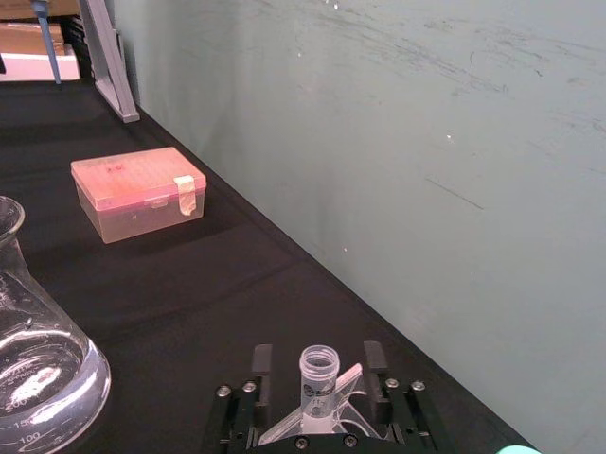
(1) How much farther from the viewer is the spot at pixel 539,342 than the spot at pixel 182,185? Roughly is fine.
Solution: 22 centimetres.
(2) How much farther from the viewer is the spot at pixel 494,61 than the spot at pixel 142,382? Roughly is fine.
Solution: 26 centimetres.
(3) How much farther from the viewer is the spot at pixel 187,57 than the spot at pixel 365,72? Roughly is fine.
Solution: 44 centimetres.
(4) I'd like the distance from the camera to the spot at pixel 269,206. Roughly is fine.
Solution: 106 centimetres.
(5) I'm wondering how far the spot at pixel 142,382 is from the spot at pixel 187,57. Roughly is fine.
Solution: 109 centimetres.
